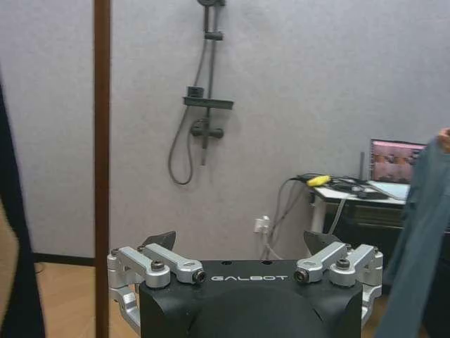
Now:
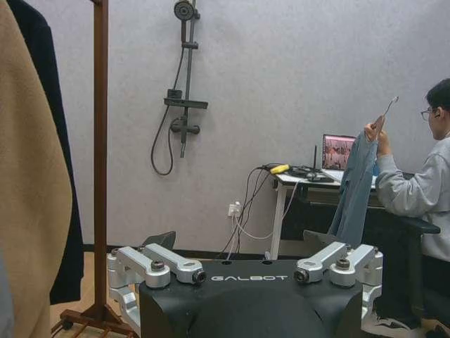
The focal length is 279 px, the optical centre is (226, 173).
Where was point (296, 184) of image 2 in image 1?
[342, 201]
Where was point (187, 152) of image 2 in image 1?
[209, 159]
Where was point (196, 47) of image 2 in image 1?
[220, 38]
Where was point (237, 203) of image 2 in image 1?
[265, 217]
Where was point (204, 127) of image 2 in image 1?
[229, 130]
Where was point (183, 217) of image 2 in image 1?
[203, 232]
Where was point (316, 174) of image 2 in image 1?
[364, 188]
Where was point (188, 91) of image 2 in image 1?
[211, 89]
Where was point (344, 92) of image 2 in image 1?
[395, 88]
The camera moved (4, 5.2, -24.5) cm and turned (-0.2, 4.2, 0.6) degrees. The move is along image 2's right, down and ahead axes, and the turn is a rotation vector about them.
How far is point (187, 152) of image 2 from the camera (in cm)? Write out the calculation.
Same point in image 1: (209, 159)
Lens distortion: small
Corrected for the turn = (209, 159) rotated by (0.2, -4.2, -0.6) degrees = (188, 158)
Shift in y = 158 - 152 = 6 px, too small to triangulate
Estimated depth ≈ 189.8 cm
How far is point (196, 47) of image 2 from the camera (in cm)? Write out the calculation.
Same point in image 1: (220, 38)
Lens distortion: small
Corrected for the turn = (220, 38) rotated by (0.2, -4.2, -0.6) degrees = (198, 36)
Shift in y = 36 - 47 = -11 px
Pixels from centre = 36 - 173 = -137 px
Depth = (focal length * move down - pixels from centre * move ahead) / shift = (279 * 5.2 - (-137) * (-24.5)) / (-11) = (1450.8 - 3356.5) / (-11) = -1905.7 / (-11) = 173.2 cm
